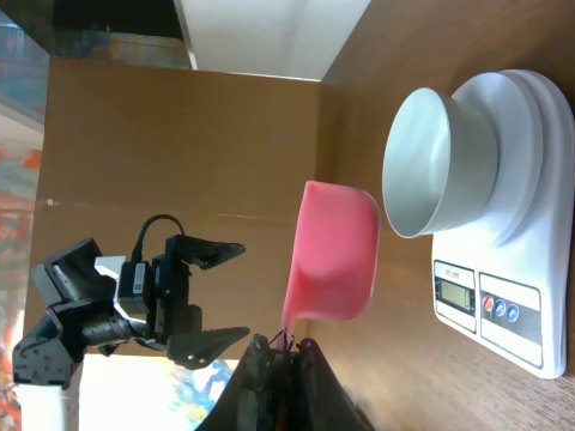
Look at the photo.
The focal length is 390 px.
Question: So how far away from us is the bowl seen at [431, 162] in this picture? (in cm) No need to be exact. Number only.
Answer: 36

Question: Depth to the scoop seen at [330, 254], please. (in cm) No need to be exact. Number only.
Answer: 11

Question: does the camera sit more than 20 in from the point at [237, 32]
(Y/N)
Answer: Y

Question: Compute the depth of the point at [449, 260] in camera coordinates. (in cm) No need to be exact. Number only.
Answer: 36

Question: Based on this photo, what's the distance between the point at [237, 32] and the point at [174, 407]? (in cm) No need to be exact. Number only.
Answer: 222

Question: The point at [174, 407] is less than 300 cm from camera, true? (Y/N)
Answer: Y

